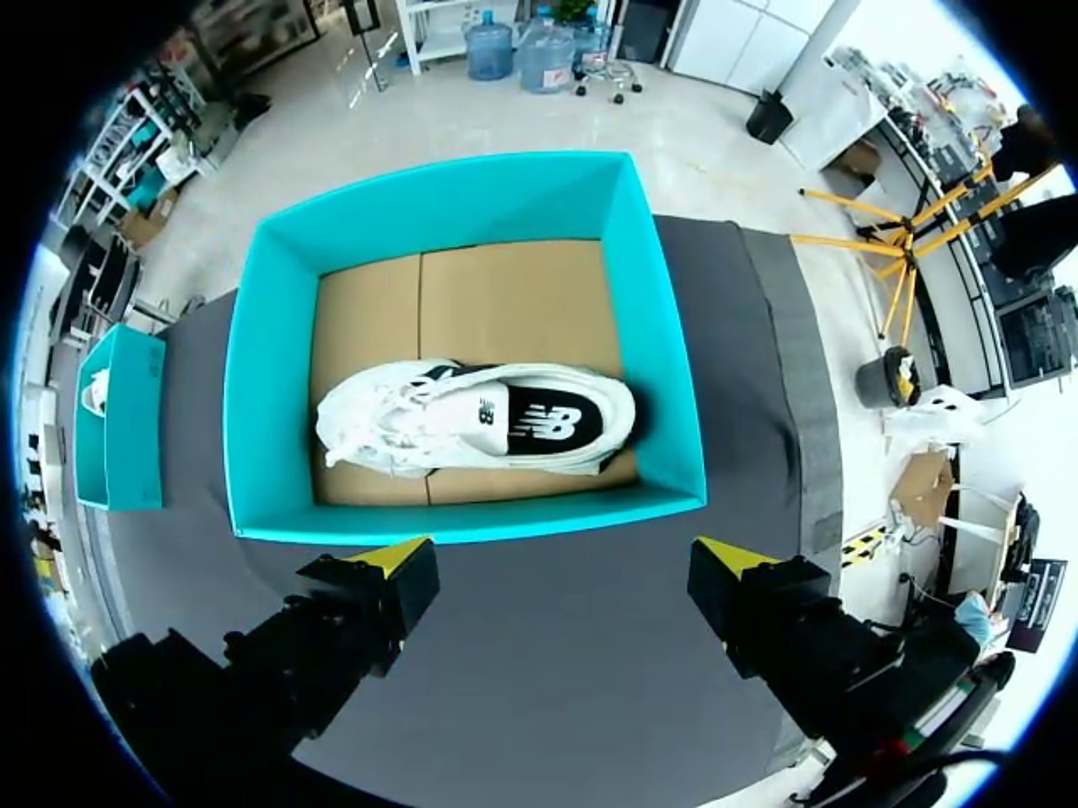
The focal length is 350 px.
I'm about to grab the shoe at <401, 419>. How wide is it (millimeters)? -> 74
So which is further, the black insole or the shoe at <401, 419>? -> black insole
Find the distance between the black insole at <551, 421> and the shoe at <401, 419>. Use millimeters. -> 125
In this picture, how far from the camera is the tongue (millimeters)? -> 256
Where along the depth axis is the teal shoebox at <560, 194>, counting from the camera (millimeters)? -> 294
